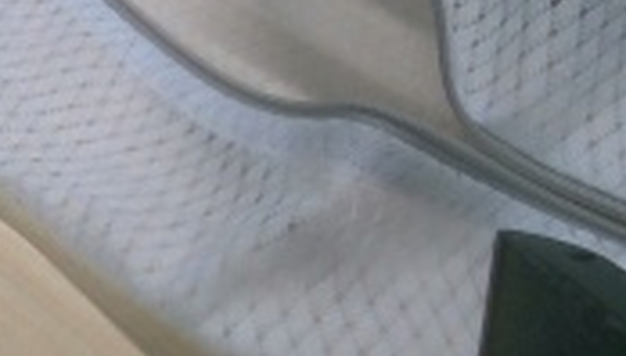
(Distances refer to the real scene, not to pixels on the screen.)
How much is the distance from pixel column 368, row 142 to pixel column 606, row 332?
Around 11.9cm.
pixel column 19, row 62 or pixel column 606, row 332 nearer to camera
Pixel column 606, row 332.
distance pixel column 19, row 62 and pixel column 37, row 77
Around 0.7cm.
